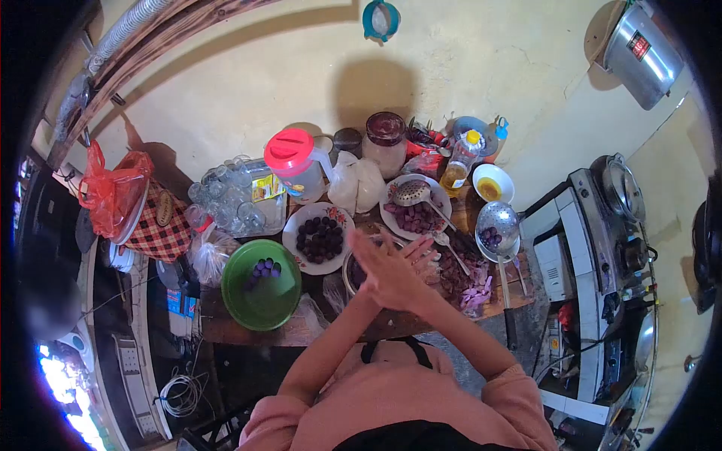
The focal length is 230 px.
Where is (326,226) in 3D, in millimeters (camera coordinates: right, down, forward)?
(-130, 0, 669)

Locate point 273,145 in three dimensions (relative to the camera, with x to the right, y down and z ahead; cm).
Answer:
(-23.6, -19.9, 50.3)

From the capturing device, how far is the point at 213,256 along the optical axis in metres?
0.554

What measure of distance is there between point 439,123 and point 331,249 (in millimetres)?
507

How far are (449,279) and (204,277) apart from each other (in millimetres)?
724

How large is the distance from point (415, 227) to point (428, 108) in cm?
35.0

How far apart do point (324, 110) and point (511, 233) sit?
0.652 m

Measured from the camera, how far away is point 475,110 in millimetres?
598

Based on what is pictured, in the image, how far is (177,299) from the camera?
90.8cm

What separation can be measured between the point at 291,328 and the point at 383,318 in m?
0.254

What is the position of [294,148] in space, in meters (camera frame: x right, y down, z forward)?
(-0.178, -0.185, 0.502)

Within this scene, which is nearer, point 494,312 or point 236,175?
point 494,312

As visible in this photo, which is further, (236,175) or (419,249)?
(236,175)

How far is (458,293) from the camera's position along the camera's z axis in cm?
58.9

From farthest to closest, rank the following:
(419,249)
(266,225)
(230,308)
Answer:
(266,225), (230,308), (419,249)

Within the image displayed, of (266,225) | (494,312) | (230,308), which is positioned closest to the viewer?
(230,308)

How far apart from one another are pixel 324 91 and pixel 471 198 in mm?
554

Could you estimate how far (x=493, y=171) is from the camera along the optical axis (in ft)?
2.191

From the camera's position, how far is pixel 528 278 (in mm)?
613

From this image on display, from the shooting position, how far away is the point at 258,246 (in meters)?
0.616

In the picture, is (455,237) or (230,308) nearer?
(230,308)

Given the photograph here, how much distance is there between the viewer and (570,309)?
1090mm

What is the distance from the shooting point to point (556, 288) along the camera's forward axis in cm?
119.8
